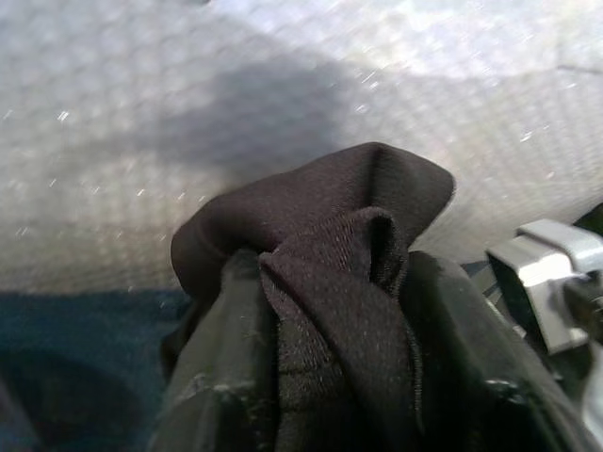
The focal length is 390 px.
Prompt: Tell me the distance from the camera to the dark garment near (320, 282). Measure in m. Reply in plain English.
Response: Its depth is about 0.067m.

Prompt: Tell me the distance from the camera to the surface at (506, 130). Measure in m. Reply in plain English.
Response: Its depth is about 0.175m.

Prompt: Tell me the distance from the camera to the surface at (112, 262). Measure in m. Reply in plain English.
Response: Its depth is about 0.184m.

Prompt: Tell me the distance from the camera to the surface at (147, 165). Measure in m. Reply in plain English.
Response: Its depth is about 0.143m.

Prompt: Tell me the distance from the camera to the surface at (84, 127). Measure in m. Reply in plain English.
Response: Its depth is about 0.126m.

